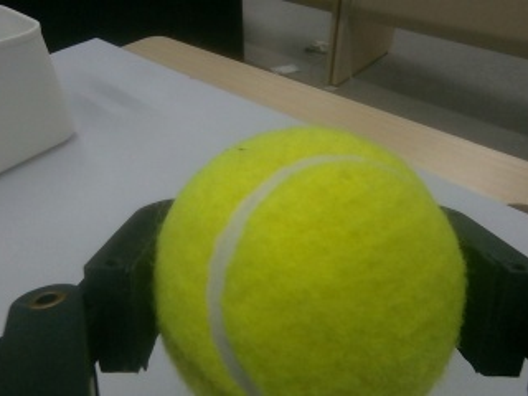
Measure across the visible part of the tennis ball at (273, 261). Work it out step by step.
Real size ≈ 6.0 cm
Endpoints: (155, 261), (462, 261)
Apparent size = 462 - 155 = 307 px
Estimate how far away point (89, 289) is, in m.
0.067
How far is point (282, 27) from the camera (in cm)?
236.1
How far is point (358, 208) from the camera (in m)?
0.060
